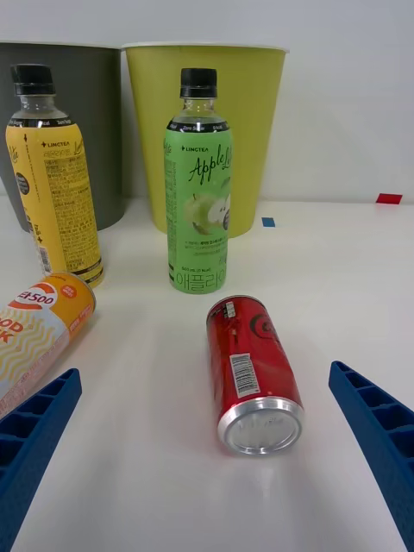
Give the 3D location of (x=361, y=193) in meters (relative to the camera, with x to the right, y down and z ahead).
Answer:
(0.284, -0.152, 0.613)

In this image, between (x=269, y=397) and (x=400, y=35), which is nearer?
(x=269, y=397)

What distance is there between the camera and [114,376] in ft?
0.862

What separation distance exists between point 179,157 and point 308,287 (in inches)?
7.85

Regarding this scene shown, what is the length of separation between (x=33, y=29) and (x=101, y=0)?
109mm

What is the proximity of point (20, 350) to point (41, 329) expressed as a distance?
2.3 cm

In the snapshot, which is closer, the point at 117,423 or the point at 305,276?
the point at 117,423

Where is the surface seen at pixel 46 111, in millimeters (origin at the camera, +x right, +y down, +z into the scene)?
(-133, -137, 279)

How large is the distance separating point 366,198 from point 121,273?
47.5 centimetres

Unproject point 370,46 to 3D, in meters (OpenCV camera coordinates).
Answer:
(0.239, -0.336, 0.487)

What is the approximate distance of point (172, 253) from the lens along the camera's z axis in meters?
0.345

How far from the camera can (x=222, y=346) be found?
222 mm

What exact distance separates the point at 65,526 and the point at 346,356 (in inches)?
9.12

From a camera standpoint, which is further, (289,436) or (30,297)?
(30,297)

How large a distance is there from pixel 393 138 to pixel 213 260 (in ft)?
1.416

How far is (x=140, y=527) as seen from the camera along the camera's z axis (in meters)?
0.176

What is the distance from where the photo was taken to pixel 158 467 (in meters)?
0.203

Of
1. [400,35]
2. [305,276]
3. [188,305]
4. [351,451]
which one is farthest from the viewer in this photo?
[400,35]

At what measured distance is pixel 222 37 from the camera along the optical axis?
1.585 feet

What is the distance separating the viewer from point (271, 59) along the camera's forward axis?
1.203 ft

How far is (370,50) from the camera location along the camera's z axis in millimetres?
490

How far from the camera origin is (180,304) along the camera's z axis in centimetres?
34.4

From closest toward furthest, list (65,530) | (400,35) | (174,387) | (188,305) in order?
(65,530) < (174,387) < (188,305) < (400,35)
